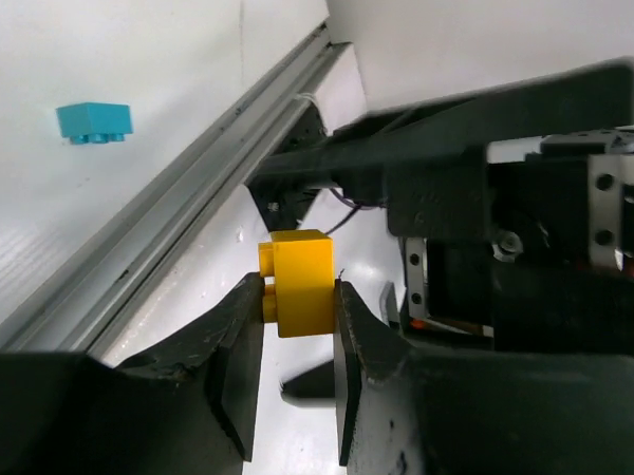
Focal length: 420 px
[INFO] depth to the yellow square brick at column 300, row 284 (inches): 5.2
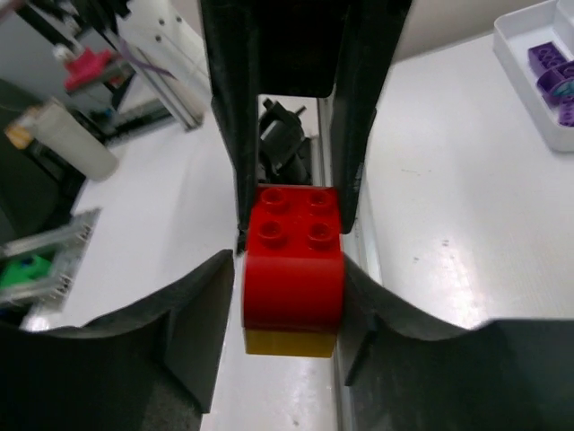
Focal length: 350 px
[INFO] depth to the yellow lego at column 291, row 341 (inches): 4.7
